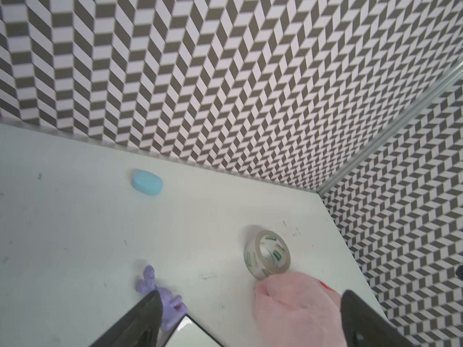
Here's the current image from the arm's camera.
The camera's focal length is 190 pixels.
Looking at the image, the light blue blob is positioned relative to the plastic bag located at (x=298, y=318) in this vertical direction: up.
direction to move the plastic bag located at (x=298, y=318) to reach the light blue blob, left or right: left
